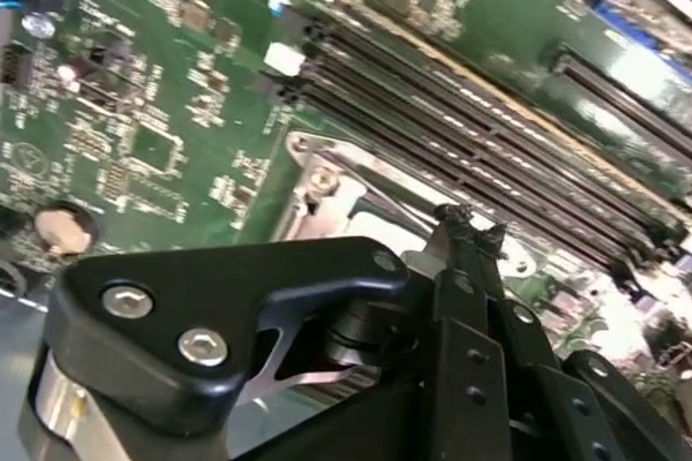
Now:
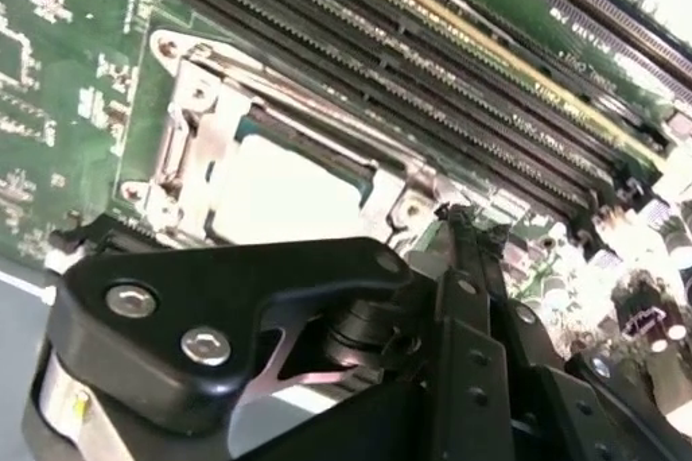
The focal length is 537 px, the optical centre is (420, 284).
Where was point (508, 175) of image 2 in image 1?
[565, 238]
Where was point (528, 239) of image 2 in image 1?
[578, 289]
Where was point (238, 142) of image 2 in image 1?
[350, 218]
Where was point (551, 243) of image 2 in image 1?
[597, 292]
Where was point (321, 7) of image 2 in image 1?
[428, 115]
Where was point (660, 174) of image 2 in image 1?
[685, 235]
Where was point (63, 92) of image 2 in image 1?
[201, 179]
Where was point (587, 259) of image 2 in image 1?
[634, 304]
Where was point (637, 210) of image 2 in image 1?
[673, 264]
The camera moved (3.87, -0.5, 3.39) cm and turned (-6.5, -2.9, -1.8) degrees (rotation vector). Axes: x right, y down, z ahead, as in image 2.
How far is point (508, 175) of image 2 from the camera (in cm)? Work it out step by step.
Same point in image 1: (565, 238)
Lens distortion: small
Without the rotation = (565, 238) rotated by (6.5, 2.9, 1.8) degrees = (600, 180)
Parallax in x = 600 - 508 = 92 px
Pixels from centre = 600 - 420 = 180 px
Depth = (focal length * move right - pixels from centre * move ahead) / parallax = (537 * 3.87 - 180 * 3.39) / 92 = (2078.19 - 610.2) / 92 = 1467.99 / 92 = 16.0 cm
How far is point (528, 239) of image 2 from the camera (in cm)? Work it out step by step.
Same point in image 1: (578, 289)
Lens distortion: small
Without the rotation = (578, 289) rotated by (6.5, 2.9, 1.8) degrees = (610, 233)
Parallax in x = 610 - 528 = 82 px
Pixels from centre = 610 - 420 = 190 px
Depth = (focal length * move right - pixels from centre * move ahead) / parallax = (537 * 3.87 - 190 * 3.39) / 82 = (2078.19 - 644.1) / 82 = 1434.09 / 82 = 17.5 cm
